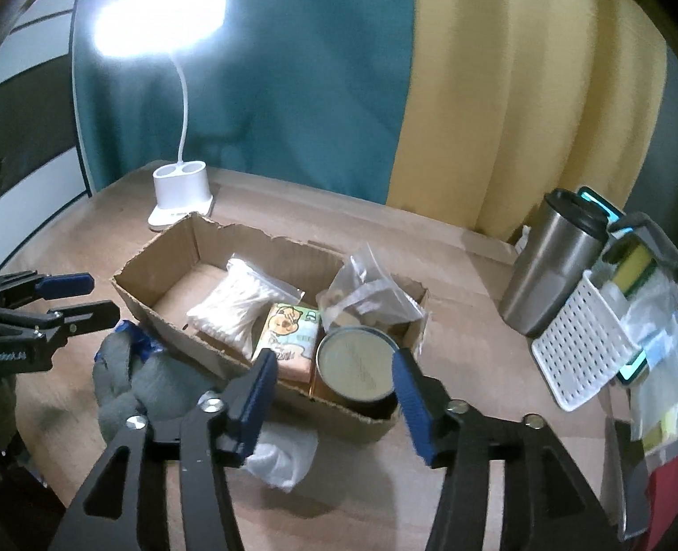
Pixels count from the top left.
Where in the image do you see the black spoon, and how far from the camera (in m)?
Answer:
I can't answer that: there isn't a black spoon in the photo.
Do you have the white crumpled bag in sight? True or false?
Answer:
true
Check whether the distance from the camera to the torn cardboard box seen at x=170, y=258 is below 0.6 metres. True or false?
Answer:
true
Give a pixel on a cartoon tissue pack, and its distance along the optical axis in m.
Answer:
x=290, y=342, 0.21 metres
